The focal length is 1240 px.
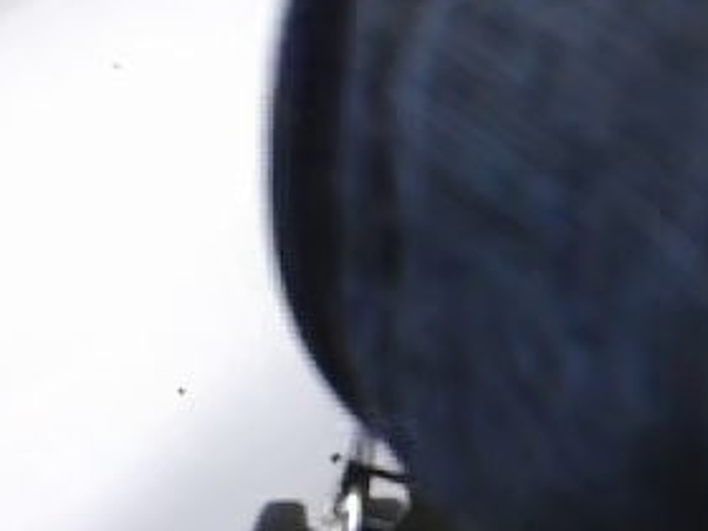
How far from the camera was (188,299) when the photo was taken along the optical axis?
349mm

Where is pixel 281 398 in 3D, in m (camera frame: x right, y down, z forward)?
(-0.018, 0.033, 0.303)

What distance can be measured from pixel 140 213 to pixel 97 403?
0.256 ft

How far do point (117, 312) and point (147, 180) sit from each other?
59 millimetres

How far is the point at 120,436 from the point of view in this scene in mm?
321

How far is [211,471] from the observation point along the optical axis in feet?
0.973

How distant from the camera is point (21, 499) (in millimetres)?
321

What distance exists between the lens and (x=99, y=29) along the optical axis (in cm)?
50.0

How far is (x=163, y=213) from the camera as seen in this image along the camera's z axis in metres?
0.386

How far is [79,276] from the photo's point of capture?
383 millimetres

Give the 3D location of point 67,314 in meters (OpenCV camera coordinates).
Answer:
(-0.086, 0.015, 0.370)

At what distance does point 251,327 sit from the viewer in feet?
1.073

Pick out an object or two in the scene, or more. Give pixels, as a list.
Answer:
- metal zipper ring (345, 517)
